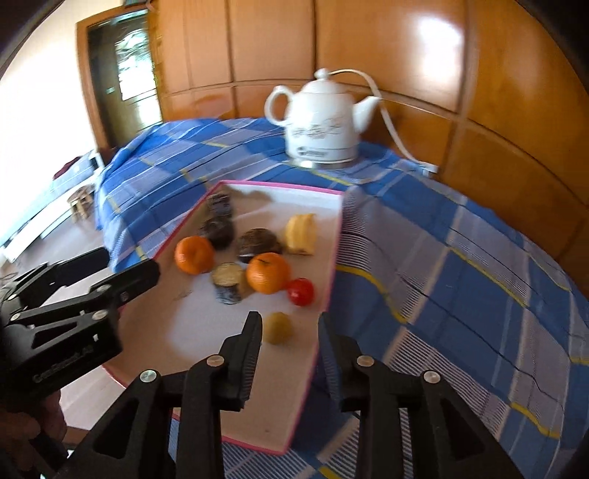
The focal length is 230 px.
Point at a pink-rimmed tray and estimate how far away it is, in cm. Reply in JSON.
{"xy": [175, 325], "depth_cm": 19.6}
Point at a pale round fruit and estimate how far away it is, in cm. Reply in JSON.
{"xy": [277, 326], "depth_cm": 17.4}
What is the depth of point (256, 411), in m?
0.145
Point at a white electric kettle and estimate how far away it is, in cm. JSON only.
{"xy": [324, 123], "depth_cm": 34.6}
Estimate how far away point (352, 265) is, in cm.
22.5
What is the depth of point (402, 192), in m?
0.347
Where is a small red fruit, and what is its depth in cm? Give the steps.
Position in the image: (301, 292)
Endpoints: (297, 278), (304, 306)
Apparent size = sqrt((304 - 297)^2 + (306 - 278)^2) = 29 px
Real size: about 2.6 cm
Distance = focal length * real size / apparent size = 230 * 2.6 / 29 = 20.6 cm
